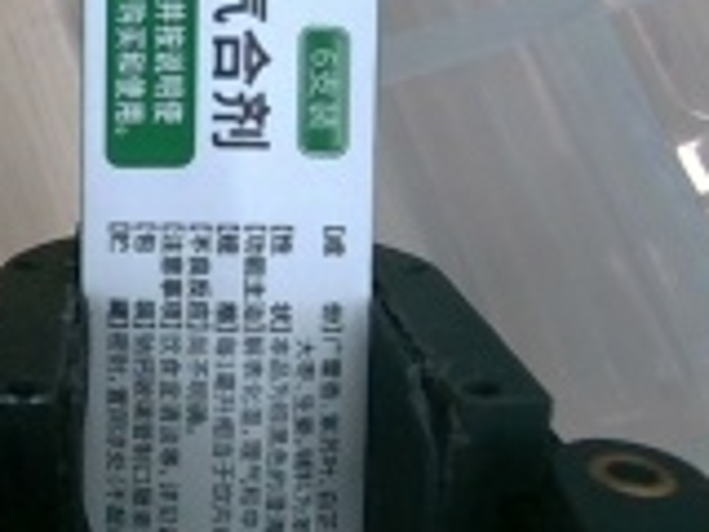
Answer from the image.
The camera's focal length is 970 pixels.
Verify: the box at 228,170 has smaller depth from the camera than the bin at 613,77.

yes

Can you tell how far pixel 445,228 is from the camera?

It's about 354 mm away.

How far off is pixel 290,241 from whoever took this picture?

94 mm or so.

Depth ordering question: pixel 689,370 in front of pixel 161,135 relative to the camera?

no

Need depth of pixel 254,427 from the camera.

Depth: 93 mm.

Is pixel 281,250 less than 200 mm away from where the picture was taken?

yes

So how far away from us is pixel 183,392 in this picture?

I'd say 92 mm.

